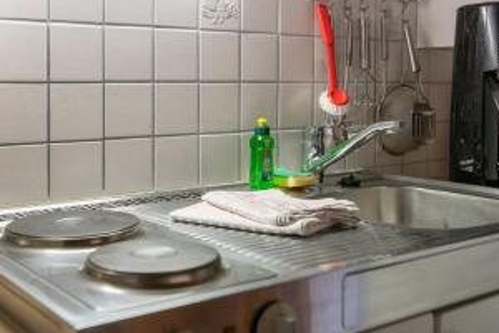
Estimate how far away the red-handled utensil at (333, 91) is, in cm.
155.9
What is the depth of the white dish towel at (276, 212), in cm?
105.2
